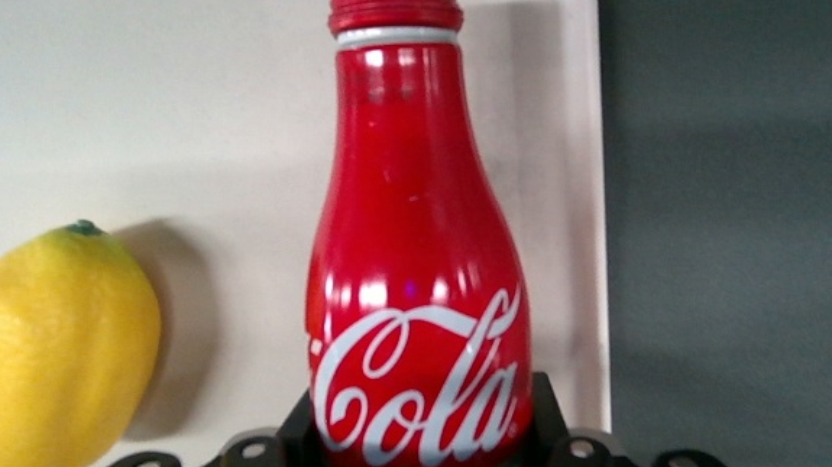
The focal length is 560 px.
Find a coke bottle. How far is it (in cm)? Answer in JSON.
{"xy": [417, 300], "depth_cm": 10.4}
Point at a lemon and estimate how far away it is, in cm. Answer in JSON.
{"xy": [75, 323], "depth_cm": 15.0}
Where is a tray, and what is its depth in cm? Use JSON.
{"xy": [162, 83], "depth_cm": 17.8}
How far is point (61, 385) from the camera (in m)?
0.150
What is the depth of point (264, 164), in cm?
17.9
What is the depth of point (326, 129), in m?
0.175
